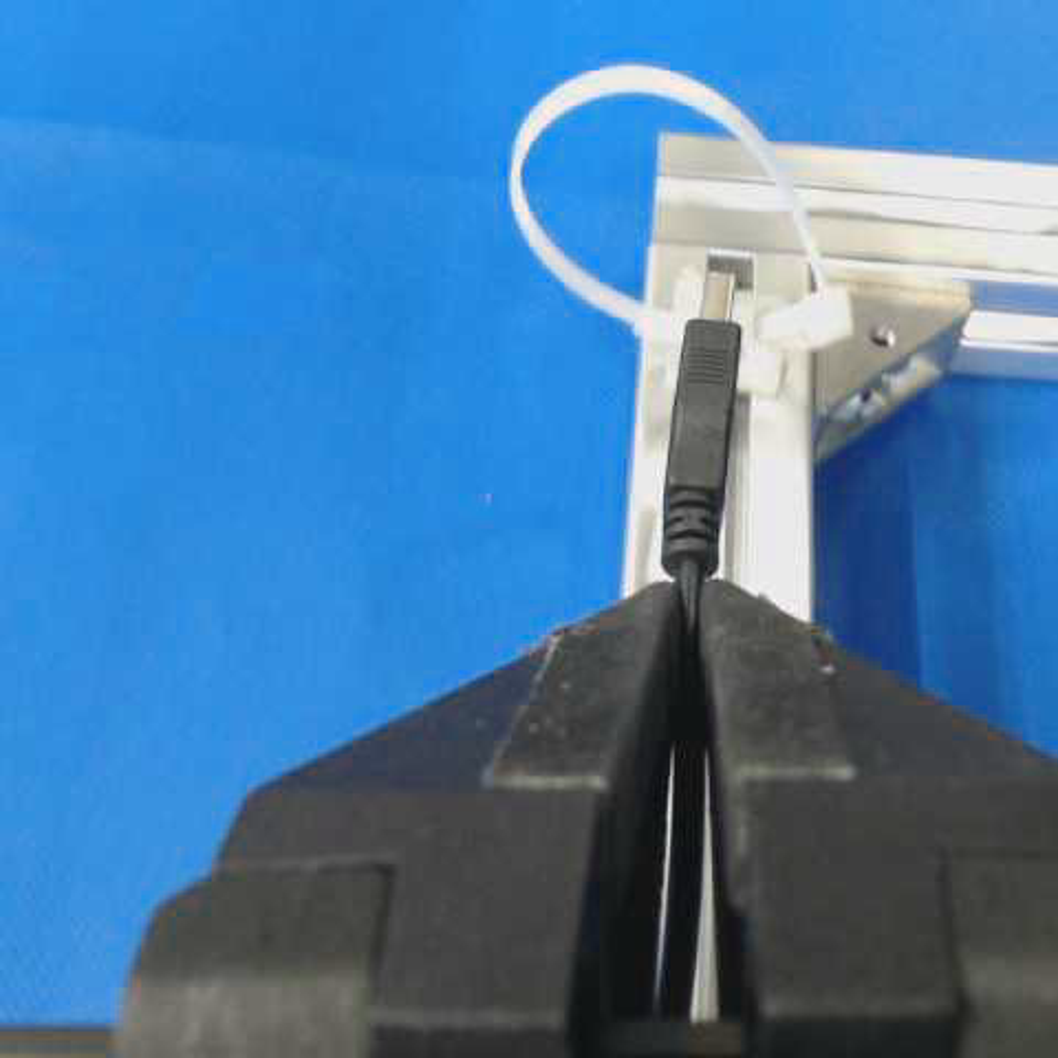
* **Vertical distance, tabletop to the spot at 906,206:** 3cm.
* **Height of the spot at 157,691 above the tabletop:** 0cm.
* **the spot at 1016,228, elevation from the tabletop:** 3cm.
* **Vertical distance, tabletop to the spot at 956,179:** 3cm.
